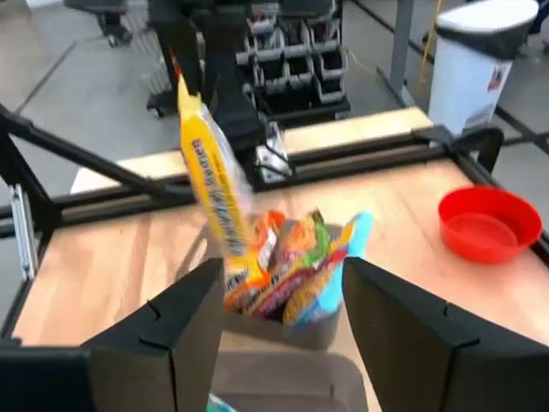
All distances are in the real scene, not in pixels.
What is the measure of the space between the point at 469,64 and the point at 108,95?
2.629 meters

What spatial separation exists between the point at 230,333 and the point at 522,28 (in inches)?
80.98

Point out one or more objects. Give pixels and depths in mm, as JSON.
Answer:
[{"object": "held packet", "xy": [214, 188], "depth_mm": 291}]

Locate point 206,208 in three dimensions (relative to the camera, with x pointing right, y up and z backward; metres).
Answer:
(-0.056, -0.002, -0.301)

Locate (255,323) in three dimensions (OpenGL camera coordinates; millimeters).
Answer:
(-23, -135, -424)

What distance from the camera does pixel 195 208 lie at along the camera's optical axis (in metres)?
0.645

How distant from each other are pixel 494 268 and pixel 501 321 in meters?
0.079

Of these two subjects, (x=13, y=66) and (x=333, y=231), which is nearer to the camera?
(x=333, y=231)

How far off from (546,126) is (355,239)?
234.9cm

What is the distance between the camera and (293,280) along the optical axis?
1.291 ft

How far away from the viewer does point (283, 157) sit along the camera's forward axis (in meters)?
0.678

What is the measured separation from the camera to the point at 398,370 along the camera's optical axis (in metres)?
0.076

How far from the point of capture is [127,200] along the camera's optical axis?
65.9 cm

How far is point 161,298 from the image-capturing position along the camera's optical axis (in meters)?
0.075

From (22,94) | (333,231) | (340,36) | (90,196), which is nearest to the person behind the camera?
(333,231)

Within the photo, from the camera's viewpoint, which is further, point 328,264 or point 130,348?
point 328,264

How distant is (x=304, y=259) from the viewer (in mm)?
397

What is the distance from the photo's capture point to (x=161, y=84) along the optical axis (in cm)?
266.5
